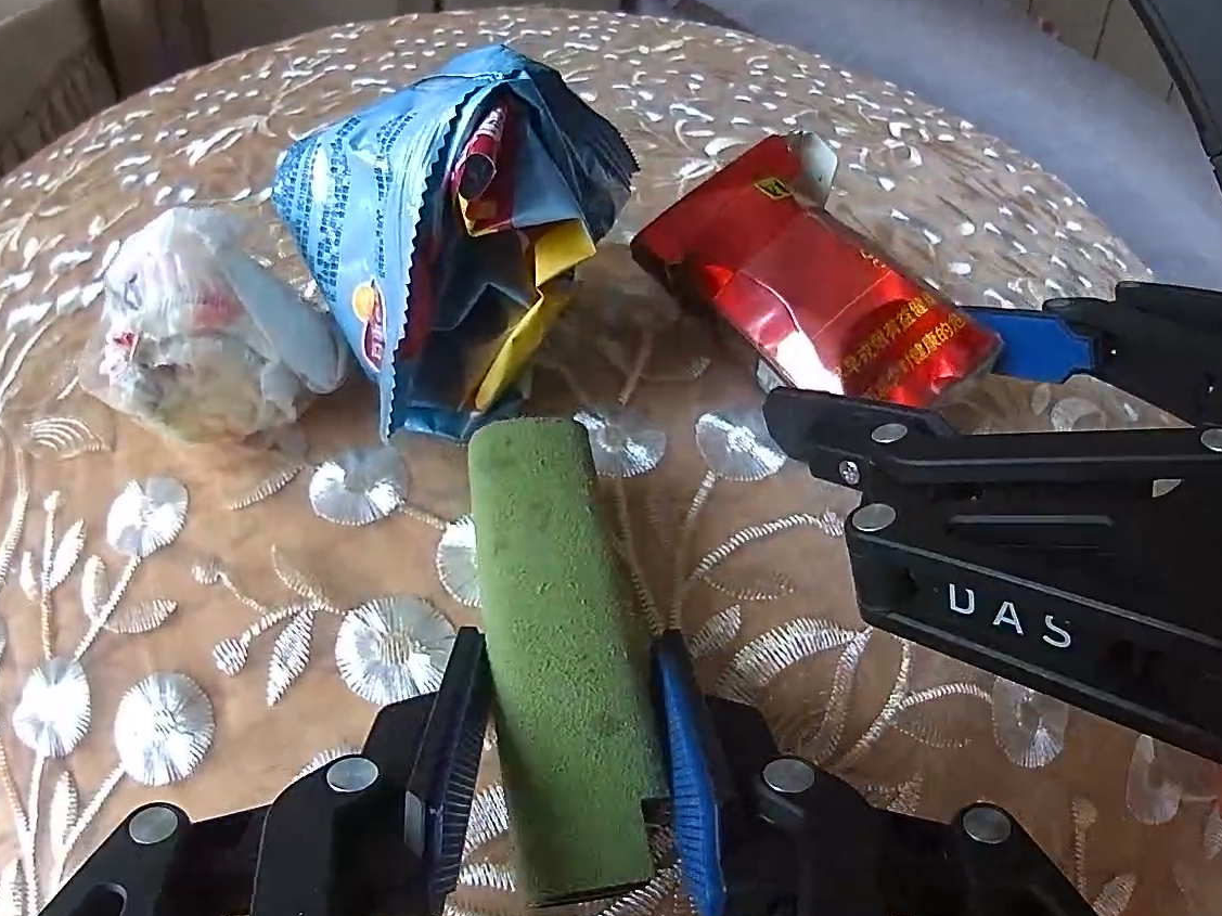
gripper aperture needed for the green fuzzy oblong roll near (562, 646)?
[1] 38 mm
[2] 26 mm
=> 2
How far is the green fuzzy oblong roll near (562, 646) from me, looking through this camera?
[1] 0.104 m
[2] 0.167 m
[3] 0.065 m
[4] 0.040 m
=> 1
